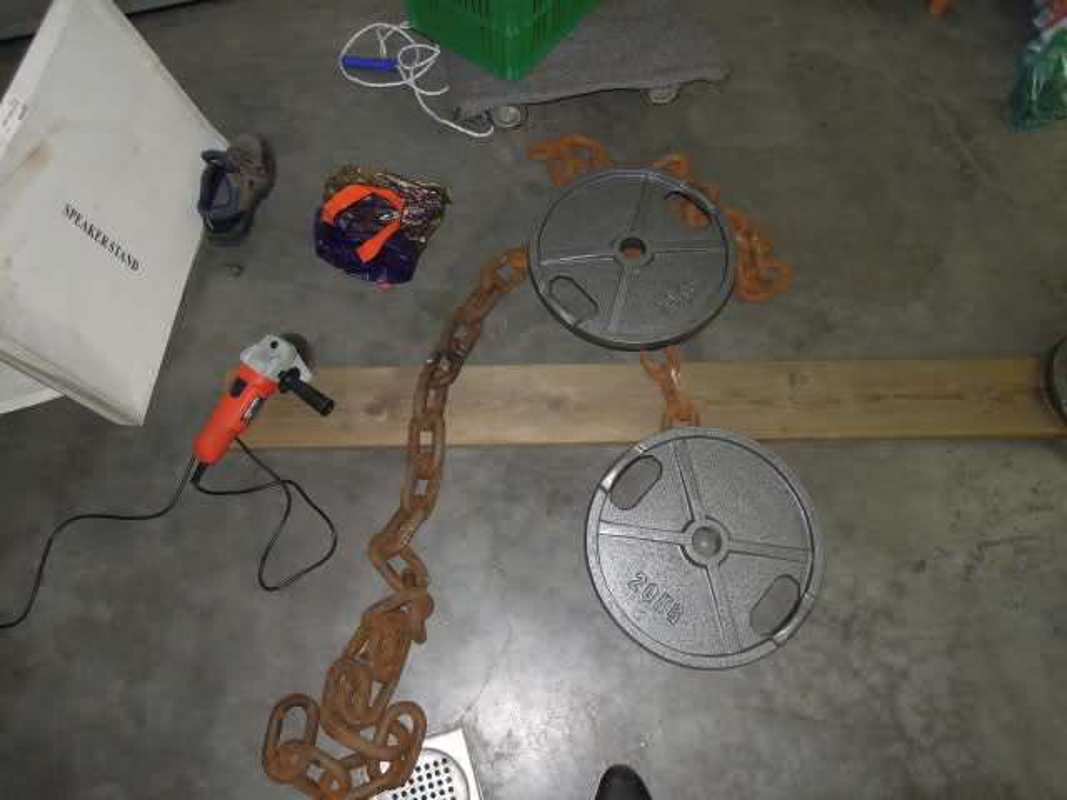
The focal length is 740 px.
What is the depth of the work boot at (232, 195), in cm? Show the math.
Edge pixels: (236, 137), (236, 240)
Real size ≈ 24.4 cm
Size in pixels = 240 - 137 = 103 px
Distance = focal length · real size / size in pixels = 740 · 24.4 / 103 = 175.3 cm
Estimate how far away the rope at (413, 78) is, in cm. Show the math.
Edge pixels: (339, 52), (494, 127)
Real size ≈ 44.7 cm
Size in pixels = √((494 - 339)² + (127 - 52)²) = 172 px
Distance = focal length · real size / size in pixels = 740 · 44.7 / 172 = 192.3 cm
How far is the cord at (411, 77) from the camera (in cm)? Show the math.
Edge pixels: (338, 52), (494, 128)
Real size ≈ 44.9 cm
Size in pixels = √((494 - 338)² + (128 - 52)²) = 174 px
Distance = focal length · real size / size in pixels = 740 · 44.9 / 174 = 191.0 cm
